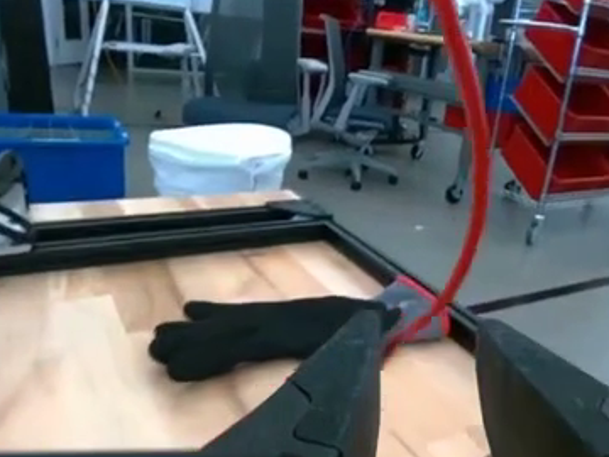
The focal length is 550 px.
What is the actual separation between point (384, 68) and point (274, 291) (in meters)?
3.622

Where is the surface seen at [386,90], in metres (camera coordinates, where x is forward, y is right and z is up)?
(3.623, 0.554, 0.914)

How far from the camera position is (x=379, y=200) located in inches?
128.44

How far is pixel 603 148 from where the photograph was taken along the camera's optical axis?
304.4cm

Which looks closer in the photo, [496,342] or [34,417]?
[496,342]

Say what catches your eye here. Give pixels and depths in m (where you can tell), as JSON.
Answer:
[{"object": "black glove", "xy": [259, 335], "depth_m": 0.396}, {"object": "red cord", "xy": [477, 143]}]

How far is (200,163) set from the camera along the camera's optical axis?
155.7 cm

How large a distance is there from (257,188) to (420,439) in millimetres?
1395

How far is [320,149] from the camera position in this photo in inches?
155.30

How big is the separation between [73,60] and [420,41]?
315.5 centimetres

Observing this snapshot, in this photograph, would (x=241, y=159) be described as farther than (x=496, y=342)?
Yes

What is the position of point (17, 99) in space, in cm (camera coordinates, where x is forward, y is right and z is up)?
(338.4, -161.4, 73.5)

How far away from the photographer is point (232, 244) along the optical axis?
0.573 meters

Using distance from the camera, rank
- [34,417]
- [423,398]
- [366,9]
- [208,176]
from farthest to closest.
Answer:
[366,9], [208,176], [423,398], [34,417]

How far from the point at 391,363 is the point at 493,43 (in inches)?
119.44

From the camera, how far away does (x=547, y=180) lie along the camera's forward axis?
275.6 centimetres

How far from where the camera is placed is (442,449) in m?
0.314

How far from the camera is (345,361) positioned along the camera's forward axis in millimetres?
81
